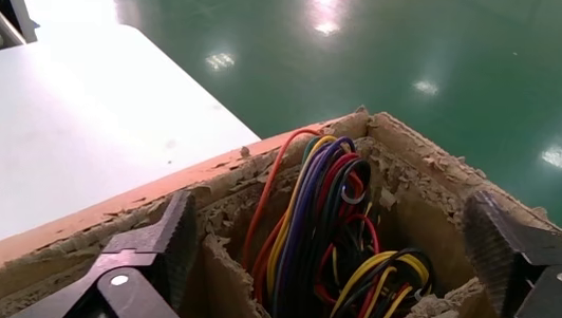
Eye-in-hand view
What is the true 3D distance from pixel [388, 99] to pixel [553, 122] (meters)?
around 0.671m
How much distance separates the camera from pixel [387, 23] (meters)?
around 2.382m
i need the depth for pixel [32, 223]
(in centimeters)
around 50.9cm
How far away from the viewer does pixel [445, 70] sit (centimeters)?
around 208.0cm
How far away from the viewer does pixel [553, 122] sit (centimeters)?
around 182.4cm
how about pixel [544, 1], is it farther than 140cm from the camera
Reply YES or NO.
YES
